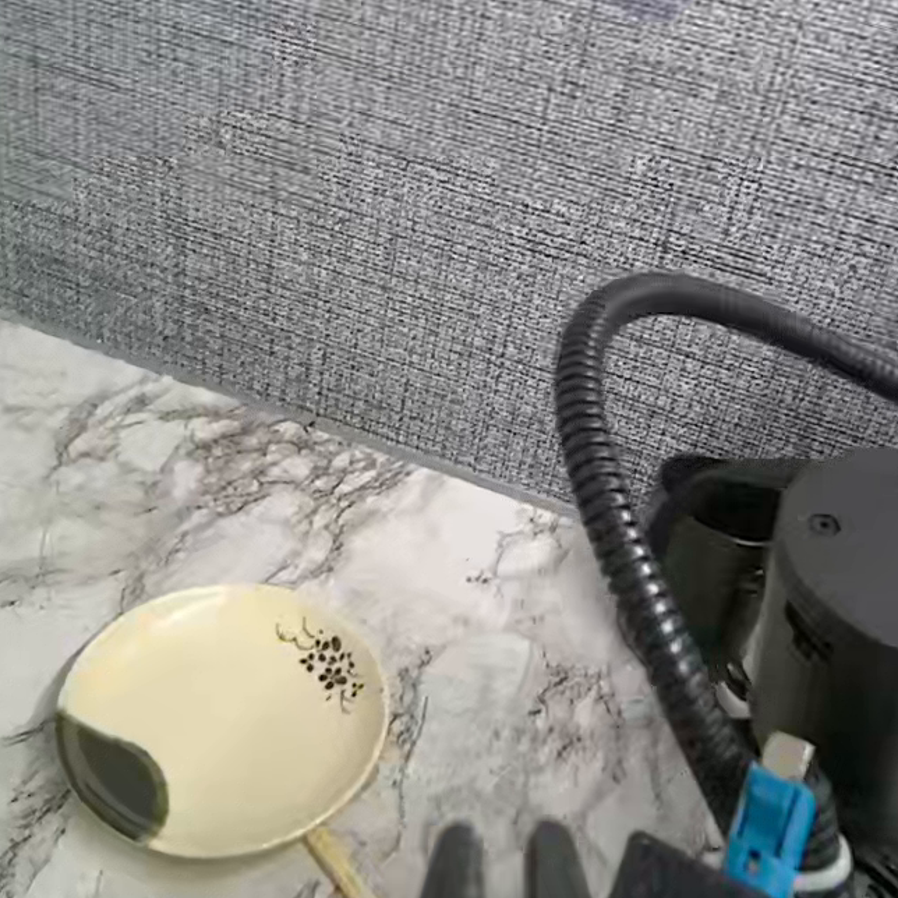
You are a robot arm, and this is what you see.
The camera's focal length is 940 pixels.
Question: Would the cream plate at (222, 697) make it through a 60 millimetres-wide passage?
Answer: No.

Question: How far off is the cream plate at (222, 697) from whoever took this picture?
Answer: About 44.3 centimetres.

